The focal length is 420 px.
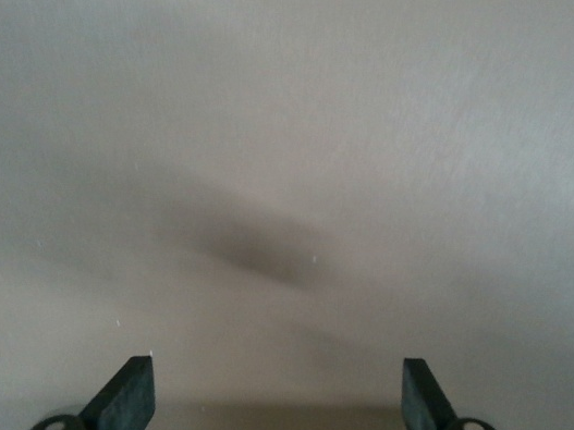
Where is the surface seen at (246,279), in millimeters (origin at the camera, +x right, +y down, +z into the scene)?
(-21, 35, 228)

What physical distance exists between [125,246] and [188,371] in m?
0.082

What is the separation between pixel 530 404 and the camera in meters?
0.247

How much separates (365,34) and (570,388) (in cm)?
23.6

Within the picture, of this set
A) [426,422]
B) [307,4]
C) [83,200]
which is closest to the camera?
[426,422]

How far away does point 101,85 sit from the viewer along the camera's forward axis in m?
0.203

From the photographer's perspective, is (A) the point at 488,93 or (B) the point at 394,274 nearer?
(A) the point at 488,93

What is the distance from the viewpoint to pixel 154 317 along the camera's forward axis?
236mm

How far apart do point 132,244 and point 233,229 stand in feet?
0.178

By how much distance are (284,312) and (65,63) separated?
0.164m

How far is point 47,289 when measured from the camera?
0.233 meters

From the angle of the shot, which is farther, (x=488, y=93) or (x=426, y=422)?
(x=488, y=93)

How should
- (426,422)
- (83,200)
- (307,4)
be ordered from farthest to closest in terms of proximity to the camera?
(83,200), (307,4), (426,422)

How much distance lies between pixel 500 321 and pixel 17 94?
276 millimetres

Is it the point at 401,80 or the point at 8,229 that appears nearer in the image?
the point at 401,80

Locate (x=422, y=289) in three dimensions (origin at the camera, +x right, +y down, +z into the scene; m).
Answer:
(0.074, 0.041, 0.228)

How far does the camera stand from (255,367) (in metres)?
0.244

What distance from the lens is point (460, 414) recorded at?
0.821 feet

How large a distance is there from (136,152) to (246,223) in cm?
6.4

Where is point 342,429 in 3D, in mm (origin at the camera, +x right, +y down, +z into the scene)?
(34, 132, 255)

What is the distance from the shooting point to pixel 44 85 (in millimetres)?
204

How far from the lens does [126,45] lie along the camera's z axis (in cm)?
19.7

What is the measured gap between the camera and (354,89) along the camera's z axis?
0.200 metres
